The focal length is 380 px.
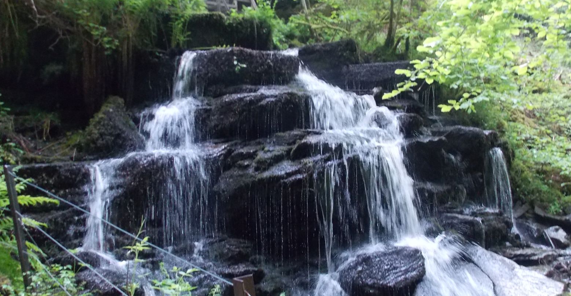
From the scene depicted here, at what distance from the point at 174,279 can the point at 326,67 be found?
24.4ft

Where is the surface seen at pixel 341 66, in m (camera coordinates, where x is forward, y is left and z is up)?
(10.82, -1.61, 2.33)

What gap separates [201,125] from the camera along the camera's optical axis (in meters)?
7.49

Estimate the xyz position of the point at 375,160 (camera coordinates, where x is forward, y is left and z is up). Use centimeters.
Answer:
(672, -161, -23)

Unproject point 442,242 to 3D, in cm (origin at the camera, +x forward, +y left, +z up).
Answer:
(636, -269, -162)

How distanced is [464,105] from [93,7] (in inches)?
268

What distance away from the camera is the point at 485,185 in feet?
27.3

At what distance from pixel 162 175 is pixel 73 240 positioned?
148 centimetres

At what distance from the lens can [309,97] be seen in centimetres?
795

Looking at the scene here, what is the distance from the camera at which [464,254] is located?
6.06 metres

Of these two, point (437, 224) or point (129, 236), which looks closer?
point (129, 236)

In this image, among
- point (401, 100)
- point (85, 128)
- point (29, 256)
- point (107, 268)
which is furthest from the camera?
point (401, 100)

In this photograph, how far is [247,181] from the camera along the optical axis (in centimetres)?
594

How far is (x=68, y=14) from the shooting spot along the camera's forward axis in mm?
7368

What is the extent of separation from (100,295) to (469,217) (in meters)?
6.13

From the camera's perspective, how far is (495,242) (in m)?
6.90

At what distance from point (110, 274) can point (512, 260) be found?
6.27 metres

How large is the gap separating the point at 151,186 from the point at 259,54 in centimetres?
411

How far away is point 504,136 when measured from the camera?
9942 millimetres

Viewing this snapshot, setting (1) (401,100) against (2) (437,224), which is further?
(1) (401,100)

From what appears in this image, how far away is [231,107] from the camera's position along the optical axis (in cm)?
721

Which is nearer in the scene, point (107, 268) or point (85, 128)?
point (107, 268)

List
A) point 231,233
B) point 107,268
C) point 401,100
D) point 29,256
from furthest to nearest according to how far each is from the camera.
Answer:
1. point 401,100
2. point 231,233
3. point 107,268
4. point 29,256
